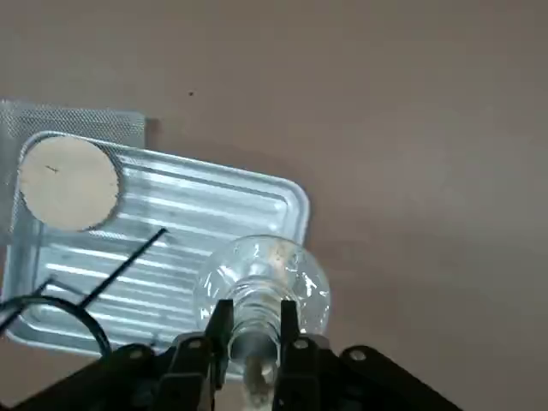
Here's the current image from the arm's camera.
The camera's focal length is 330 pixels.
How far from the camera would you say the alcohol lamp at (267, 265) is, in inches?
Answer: Roughly 7.4in
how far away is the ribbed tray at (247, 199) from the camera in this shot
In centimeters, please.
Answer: Roughly 31.1cm
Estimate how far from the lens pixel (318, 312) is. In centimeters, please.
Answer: Roughly 19.5cm
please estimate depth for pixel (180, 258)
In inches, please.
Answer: Roughly 12.4in
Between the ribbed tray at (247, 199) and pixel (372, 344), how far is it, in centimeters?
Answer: Roughly 19.5cm
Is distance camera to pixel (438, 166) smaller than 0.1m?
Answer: No
